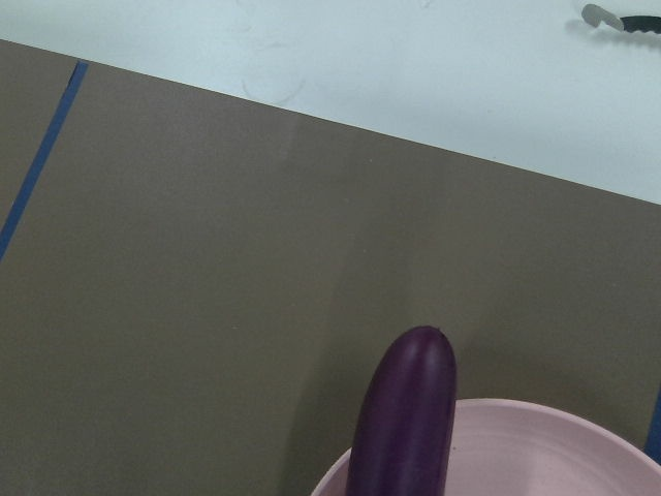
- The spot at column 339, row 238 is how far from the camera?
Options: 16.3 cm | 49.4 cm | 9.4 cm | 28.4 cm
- 28.4 cm
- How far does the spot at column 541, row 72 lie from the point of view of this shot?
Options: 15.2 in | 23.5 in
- 15.2 in
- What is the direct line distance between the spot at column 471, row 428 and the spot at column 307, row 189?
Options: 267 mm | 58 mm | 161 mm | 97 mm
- 161 mm
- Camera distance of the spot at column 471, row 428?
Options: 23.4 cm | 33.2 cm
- 23.4 cm
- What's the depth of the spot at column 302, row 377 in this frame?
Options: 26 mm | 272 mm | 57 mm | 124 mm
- 272 mm
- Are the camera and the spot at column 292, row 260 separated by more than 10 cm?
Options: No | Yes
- Yes
